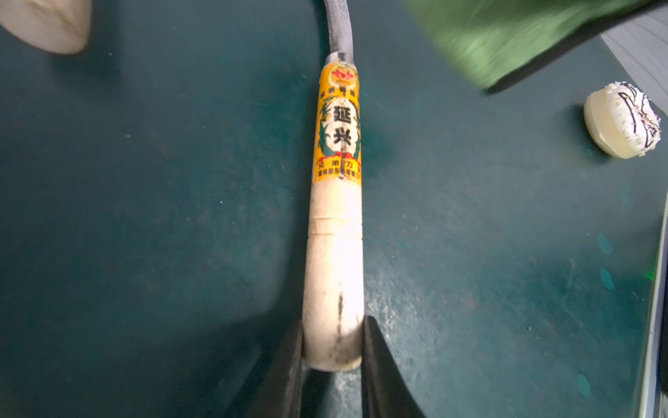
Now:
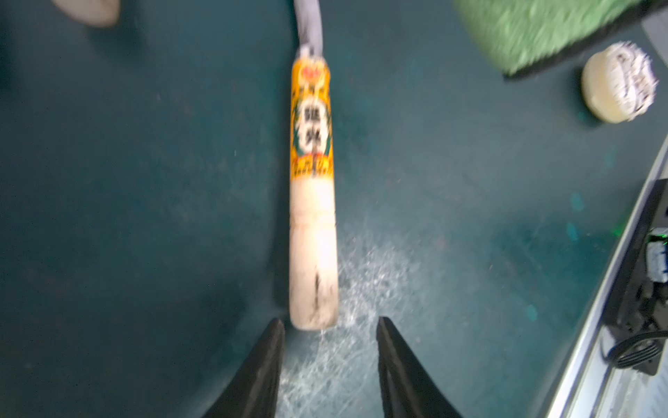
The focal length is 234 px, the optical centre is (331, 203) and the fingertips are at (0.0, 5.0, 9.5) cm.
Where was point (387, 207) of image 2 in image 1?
[405, 261]
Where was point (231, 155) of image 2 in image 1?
[216, 205]
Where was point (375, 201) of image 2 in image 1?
[392, 254]
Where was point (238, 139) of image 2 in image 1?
[225, 185]
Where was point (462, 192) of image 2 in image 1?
[485, 238]
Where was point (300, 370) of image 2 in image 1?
out of view
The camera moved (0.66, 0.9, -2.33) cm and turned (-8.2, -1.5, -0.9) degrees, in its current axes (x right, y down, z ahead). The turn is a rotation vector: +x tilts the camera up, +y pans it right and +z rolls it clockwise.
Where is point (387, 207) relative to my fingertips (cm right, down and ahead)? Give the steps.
In image 1: (405, 261)
Lens distortion: small
With the camera's turn undone = (405, 261) rotated by (8.2, 1.5, 0.9) degrees = (409, 228)
Parallax in x = 409 − 387 = 22 px
Pixels from centre = 409 − 331 = 78 px
Depth = (focal length × move right − pixels from centre × move ahead) / parallax = (234 × 0.66 − 78 × (-2.33)) / 22 = (154.44 − (-181.74)) / 22 = 336.18 / 22 = 15.3 cm
Right of the camera = (x − centre x) × depth / focal length = (387 − 331) × 15.3 / 234 = 3.7 cm
Down from the camera = (y − centre y) × depth / focal length = (207 − 203) × 15.3 / 234 = 0.3 cm
From the fingertips = (right, down, depth) − fingertips = (3.7, 0.3, 15.3) − (0.0, 5.0, 9.5) = (3.7, -4.7, 5.8) cm
Between the fingers? no
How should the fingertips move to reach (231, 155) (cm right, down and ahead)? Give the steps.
In image 1: (216, 205)
Lens distortion: small, but non-square pixels can throw off triangulation
Estimated depth ≈ 12.1 cm
Right of the camera ≈ -5.1 cm
Down from the camera ≈ -2.3 cm
From the fingertips = (right, down, depth) − fingertips = (-5.1, -2.3, 12.1) − (0.0, 5.0, 9.5) = (-5.1, -7.3, 2.6) cm
Between the fingers? no
